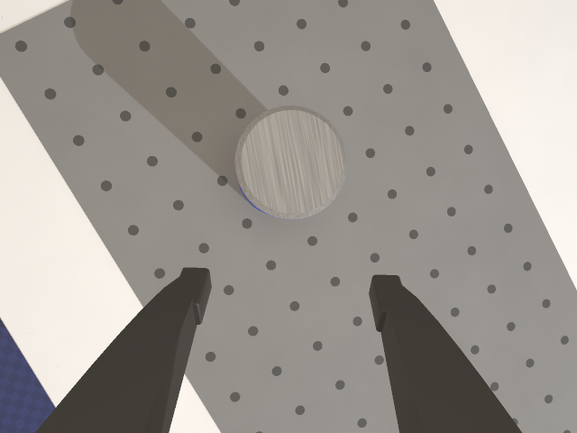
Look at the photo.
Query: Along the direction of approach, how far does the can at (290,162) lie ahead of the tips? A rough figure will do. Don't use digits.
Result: Eleven centimetres.
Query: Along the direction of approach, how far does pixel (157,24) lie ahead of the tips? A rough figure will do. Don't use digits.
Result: Twenty-five centimetres.
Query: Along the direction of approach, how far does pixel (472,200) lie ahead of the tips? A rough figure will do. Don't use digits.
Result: Twenty-one centimetres.
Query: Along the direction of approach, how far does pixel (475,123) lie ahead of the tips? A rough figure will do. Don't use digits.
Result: Twenty-five centimetres.
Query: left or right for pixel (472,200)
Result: Right.
